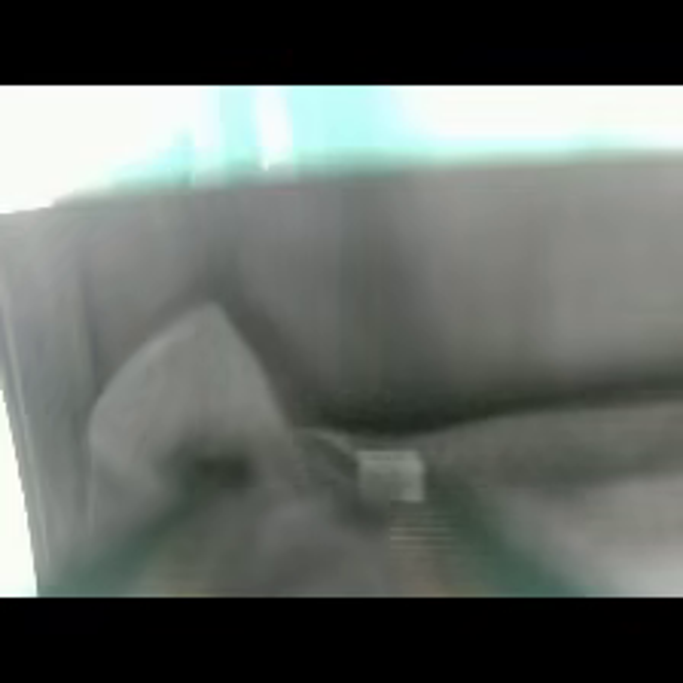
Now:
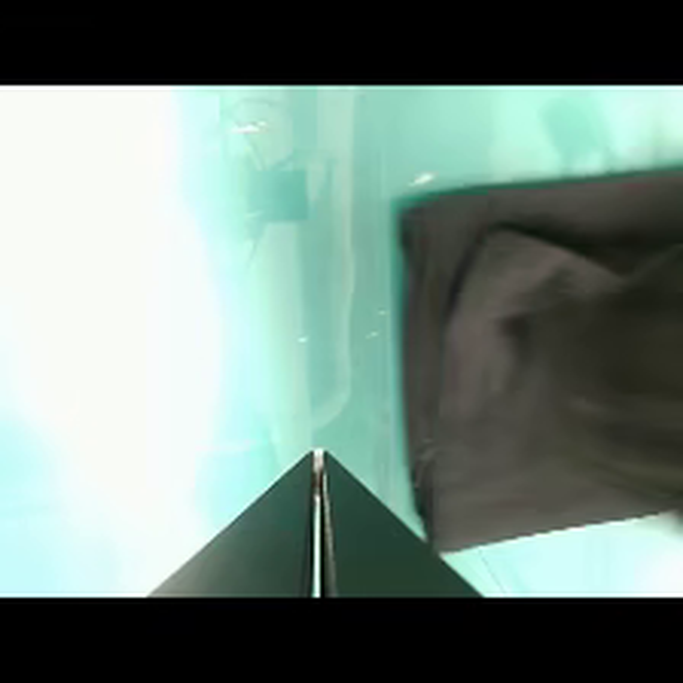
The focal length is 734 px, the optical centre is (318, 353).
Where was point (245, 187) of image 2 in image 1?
out of view
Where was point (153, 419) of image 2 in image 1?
out of view
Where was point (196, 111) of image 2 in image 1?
out of view
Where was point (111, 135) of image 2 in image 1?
out of view
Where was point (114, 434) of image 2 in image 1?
out of view
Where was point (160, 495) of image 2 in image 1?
out of view
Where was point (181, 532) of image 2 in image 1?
out of view
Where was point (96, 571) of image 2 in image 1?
out of view
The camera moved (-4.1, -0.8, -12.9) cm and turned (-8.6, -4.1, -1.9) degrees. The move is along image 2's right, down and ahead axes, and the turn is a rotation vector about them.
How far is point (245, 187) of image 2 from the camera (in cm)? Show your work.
Same point in image 1: out of view, so can't triangulate
Depth ~ 31.4 cm
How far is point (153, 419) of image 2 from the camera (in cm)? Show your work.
Same point in image 1: out of view, so can't triangulate
Depth ~ 34.6 cm
